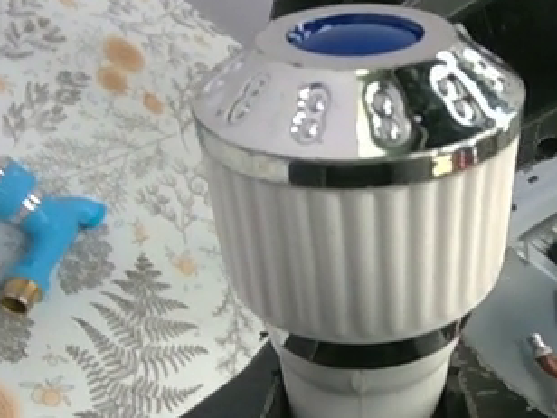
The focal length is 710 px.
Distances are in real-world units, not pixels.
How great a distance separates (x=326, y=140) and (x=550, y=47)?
16.2 cm

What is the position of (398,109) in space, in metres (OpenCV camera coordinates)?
(0.013, -0.011, 0.075)

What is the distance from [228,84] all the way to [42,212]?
1.429 ft

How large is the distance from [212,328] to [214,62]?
0.310 metres

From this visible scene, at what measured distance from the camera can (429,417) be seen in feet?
0.333

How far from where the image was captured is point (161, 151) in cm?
63.1

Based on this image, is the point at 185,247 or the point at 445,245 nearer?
the point at 445,245

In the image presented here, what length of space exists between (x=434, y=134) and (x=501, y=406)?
0.147 ft

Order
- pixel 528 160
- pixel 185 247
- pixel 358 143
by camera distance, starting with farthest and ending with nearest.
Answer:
pixel 185 247 → pixel 528 160 → pixel 358 143

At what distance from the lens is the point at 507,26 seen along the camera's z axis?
210mm

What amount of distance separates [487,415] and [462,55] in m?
0.048

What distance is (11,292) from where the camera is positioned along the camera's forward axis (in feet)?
1.489

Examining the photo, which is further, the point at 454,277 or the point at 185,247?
the point at 185,247

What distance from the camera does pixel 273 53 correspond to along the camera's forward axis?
3.30 inches

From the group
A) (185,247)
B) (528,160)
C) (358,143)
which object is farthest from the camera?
(185,247)

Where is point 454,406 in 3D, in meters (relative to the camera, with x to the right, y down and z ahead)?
(0.027, 0.030, 0.103)

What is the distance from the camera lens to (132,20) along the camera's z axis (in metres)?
0.707

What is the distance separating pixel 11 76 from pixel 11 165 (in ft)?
0.411

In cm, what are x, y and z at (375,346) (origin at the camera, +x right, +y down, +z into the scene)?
(1.2, 1.8, 8.9)

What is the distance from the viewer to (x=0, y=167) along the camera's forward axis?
1.574ft

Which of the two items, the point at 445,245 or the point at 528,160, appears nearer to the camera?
the point at 445,245

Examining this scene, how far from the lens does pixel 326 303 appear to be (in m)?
0.083

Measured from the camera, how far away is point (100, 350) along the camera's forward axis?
0.489m
